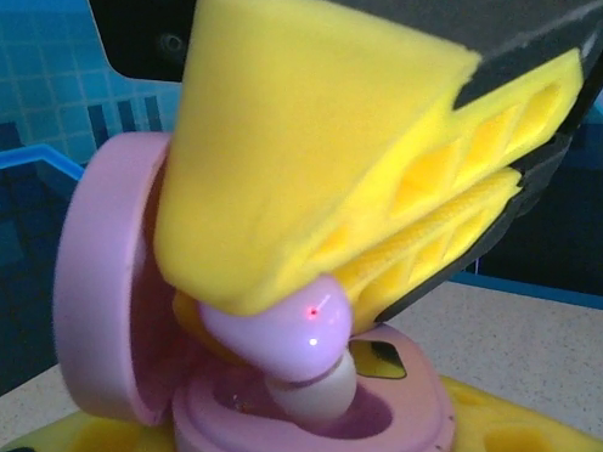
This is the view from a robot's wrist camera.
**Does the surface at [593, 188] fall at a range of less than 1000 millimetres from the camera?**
yes

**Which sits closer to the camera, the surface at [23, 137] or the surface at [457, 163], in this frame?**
the surface at [457, 163]

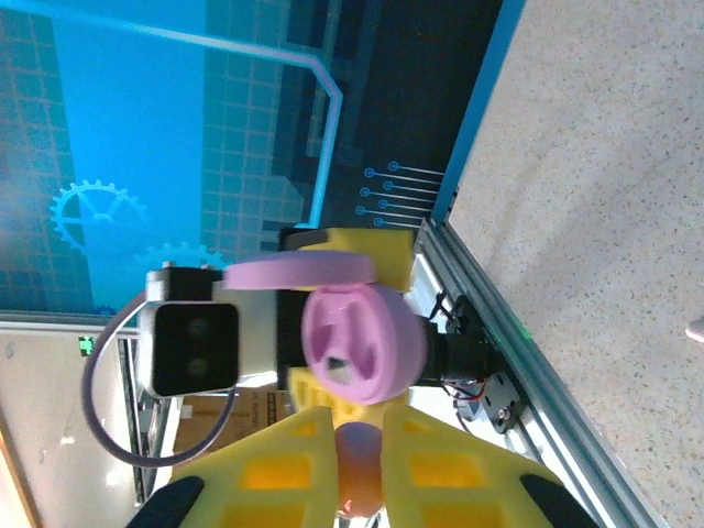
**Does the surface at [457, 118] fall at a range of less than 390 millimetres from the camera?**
no

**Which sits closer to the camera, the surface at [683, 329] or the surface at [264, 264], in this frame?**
the surface at [264, 264]

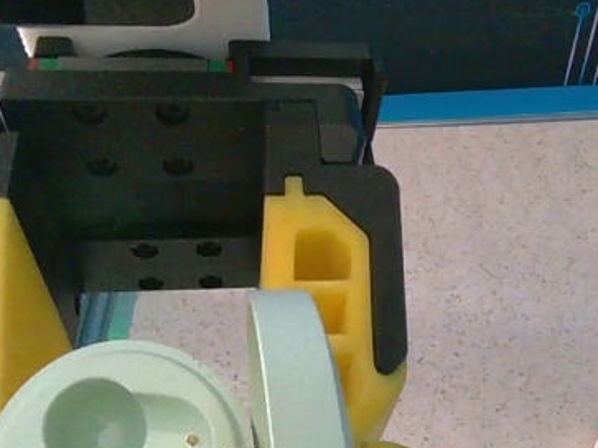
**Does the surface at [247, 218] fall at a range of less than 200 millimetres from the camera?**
yes

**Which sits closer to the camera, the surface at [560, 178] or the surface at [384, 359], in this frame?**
the surface at [384, 359]

